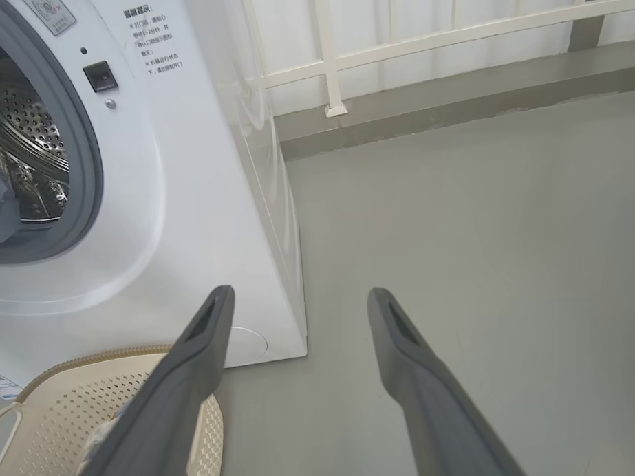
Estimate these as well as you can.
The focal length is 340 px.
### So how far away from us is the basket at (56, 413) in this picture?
Its depth is about 44.5 centimetres.

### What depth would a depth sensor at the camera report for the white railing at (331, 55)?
Approximately 96.3 centimetres.

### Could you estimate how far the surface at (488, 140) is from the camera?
It's 93.0 centimetres away.

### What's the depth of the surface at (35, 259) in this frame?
The camera is 37.6 centimetres from the surface at (35, 259).

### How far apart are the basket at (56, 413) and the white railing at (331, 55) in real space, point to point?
Roughly 100.4 centimetres in a straight line.

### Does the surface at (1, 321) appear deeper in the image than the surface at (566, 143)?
no

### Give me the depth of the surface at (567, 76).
98.9 centimetres from the camera.

